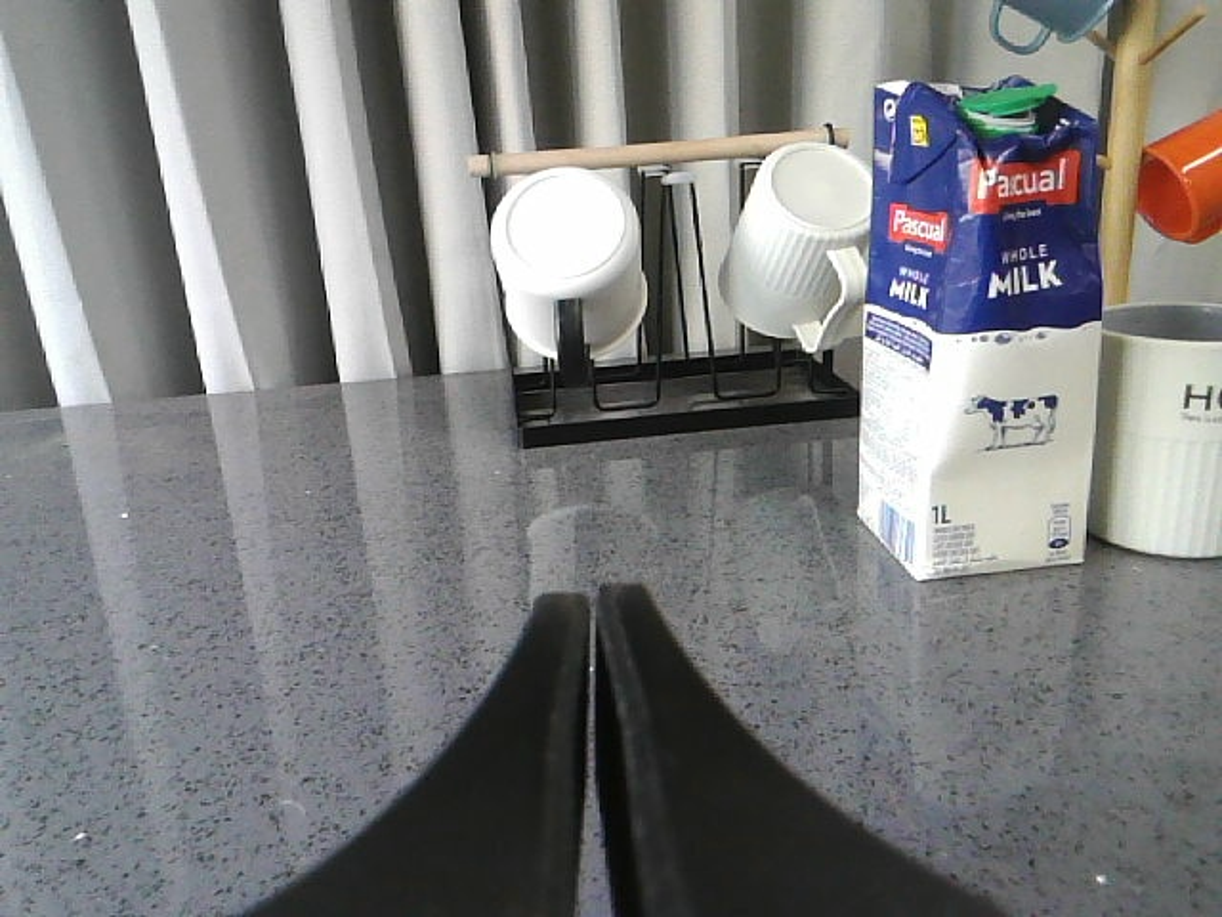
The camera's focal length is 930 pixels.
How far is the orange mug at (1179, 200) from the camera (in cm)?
63.1
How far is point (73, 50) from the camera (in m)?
0.685
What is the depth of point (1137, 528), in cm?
39.8
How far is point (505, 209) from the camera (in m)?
0.533
